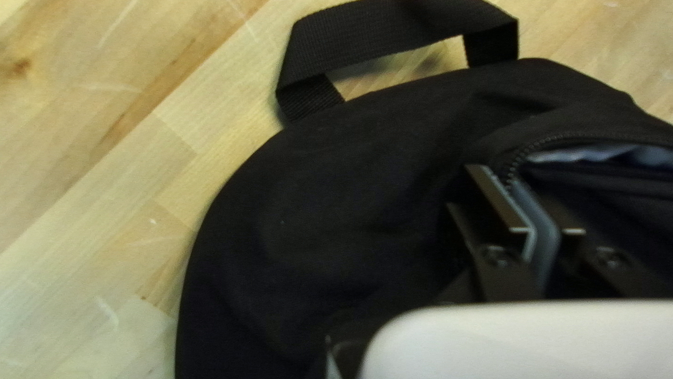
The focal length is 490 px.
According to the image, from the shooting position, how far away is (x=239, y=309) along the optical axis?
0.653ft

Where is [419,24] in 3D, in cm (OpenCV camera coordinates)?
(3.7, -7.4, 22.5)

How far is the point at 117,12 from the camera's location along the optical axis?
6.93 inches

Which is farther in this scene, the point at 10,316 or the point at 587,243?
the point at 10,316

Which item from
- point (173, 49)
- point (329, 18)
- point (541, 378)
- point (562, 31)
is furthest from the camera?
point (562, 31)

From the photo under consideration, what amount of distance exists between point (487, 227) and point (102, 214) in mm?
155

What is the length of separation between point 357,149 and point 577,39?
0.19m

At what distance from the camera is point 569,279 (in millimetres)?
122

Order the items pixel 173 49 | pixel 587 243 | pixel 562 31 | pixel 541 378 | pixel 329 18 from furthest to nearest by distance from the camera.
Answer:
pixel 562 31
pixel 329 18
pixel 173 49
pixel 587 243
pixel 541 378

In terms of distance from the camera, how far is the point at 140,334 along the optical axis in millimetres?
233

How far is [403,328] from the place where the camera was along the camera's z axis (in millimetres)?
79

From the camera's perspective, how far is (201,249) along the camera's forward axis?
213 mm

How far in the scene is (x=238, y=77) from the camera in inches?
8.25

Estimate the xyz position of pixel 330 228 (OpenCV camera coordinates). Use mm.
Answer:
(-3, 16, 201)

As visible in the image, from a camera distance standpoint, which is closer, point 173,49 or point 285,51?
point 173,49

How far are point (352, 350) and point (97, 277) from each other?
15.7cm

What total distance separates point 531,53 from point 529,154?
0.16 m

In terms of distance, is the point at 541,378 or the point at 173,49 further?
the point at 173,49

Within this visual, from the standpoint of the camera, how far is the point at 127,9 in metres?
0.18

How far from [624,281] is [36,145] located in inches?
7.54

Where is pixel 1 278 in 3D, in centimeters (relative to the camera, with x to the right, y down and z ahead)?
(-13.6, 3.6, 19.0)

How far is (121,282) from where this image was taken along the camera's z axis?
21.8 centimetres

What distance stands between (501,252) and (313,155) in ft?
0.35
